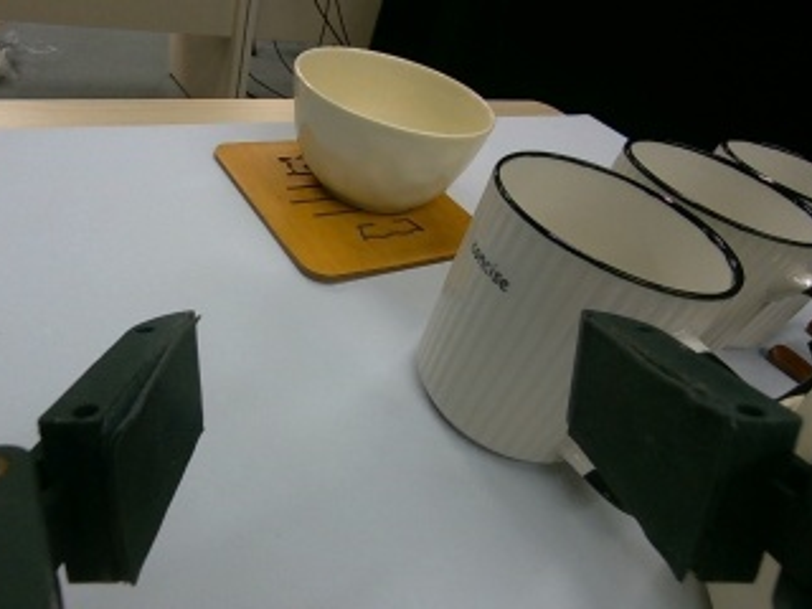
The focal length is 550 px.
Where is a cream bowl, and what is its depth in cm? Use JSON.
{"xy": [376, 156], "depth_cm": 28.7}
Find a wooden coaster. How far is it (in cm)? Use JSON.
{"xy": [343, 244], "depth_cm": 30.1}
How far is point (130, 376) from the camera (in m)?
0.074
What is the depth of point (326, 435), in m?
0.209
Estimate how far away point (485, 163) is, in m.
0.445
